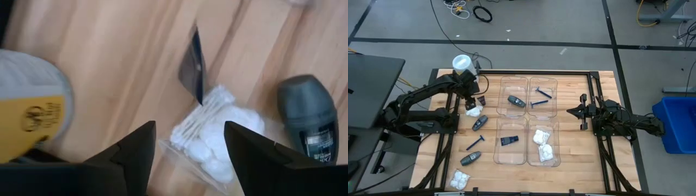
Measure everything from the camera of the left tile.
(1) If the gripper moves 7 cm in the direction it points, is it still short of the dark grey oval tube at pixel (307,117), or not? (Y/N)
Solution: N.
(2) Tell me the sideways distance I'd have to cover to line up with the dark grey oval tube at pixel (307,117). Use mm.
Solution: From here, 113 mm right.
